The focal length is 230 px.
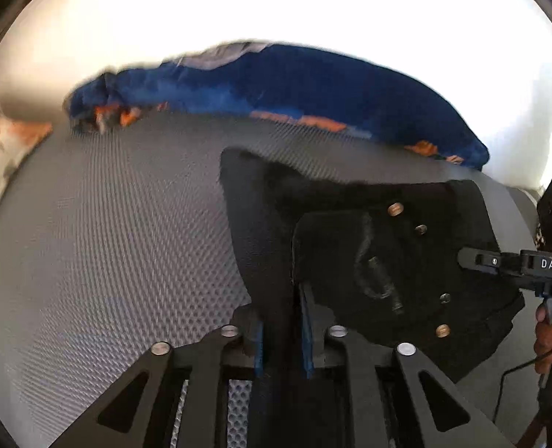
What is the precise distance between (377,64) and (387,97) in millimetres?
88

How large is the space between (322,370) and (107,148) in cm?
32.7

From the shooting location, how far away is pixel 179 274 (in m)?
0.163

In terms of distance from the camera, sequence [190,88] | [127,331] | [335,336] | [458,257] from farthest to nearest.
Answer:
[190,88]
[458,257]
[127,331]
[335,336]

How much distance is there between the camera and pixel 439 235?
0.162 metres

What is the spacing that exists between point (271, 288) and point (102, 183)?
222mm

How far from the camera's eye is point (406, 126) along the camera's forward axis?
27.4cm

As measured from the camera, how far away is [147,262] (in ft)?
0.534

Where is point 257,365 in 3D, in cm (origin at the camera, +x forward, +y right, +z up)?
(6.5, -0.6, -4.8)

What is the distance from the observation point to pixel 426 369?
0.049 metres

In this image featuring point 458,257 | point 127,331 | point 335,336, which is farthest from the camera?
point 458,257

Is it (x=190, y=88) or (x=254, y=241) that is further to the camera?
(x=190, y=88)

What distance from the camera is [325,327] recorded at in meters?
0.082

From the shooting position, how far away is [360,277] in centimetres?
15.0

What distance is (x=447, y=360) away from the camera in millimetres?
113

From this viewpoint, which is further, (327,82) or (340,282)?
(327,82)

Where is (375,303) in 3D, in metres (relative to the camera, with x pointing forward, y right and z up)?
(0.142, 0.070, -0.056)

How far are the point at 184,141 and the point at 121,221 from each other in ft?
0.411

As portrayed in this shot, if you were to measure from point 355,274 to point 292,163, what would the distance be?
0.149 metres

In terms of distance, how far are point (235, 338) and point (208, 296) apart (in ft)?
0.298

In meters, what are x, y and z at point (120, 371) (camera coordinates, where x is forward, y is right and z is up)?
(0.109, -0.115, -0.107)

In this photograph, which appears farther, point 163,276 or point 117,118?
point 117,118

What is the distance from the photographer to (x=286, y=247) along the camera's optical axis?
0.135m
